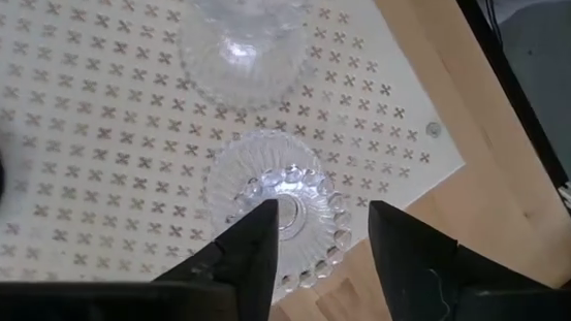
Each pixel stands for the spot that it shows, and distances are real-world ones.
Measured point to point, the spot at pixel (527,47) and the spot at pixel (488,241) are 130.5 centimetres apart.
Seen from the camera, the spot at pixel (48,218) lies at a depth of 17.5 centimetres.
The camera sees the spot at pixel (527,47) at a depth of 131.2 centimetres.
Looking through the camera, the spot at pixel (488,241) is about 38.5 centimetres away.
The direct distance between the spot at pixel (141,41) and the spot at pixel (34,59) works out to 5.3 centimetres.
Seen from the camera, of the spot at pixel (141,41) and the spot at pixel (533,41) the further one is the spot at pixel (533,41).
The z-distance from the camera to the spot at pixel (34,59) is 17.1 centimetres.
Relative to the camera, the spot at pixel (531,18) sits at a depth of 131.0 centimetres.
